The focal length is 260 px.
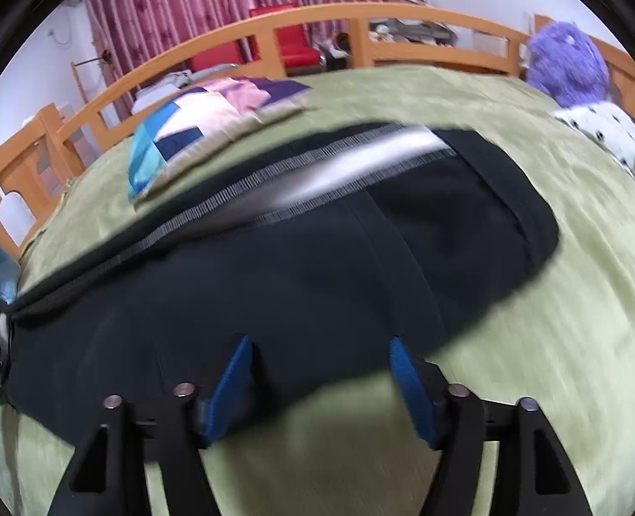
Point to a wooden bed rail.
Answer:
[358, 26]

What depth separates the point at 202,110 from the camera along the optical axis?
1.118 feet

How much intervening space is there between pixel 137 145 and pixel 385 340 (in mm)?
465

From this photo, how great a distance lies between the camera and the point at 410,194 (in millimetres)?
191

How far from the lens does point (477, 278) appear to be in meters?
0.15

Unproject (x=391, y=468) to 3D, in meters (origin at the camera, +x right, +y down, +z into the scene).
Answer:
(0.038, 0.108, 0.097)

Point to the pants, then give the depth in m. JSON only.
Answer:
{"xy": [253, 288], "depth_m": 0.164}

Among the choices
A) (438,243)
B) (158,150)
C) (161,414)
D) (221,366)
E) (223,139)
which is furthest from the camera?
(223,139)

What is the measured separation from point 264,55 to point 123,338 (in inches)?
30.46

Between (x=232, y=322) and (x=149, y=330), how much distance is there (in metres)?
0.07

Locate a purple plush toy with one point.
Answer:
[570,63]

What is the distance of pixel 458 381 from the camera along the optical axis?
0.400 ft

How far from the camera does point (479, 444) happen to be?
0.04m

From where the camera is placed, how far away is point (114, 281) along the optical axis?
0.625 feet

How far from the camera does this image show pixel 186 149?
33.0 cm

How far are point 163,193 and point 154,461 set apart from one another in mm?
349

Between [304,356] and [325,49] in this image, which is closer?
[304,356]

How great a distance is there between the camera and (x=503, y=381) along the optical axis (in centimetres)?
11.3

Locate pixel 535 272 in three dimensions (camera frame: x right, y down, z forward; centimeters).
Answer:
(17.0, 0.9, 15.1)

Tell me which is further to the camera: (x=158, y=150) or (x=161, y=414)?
(x=158, y=150)
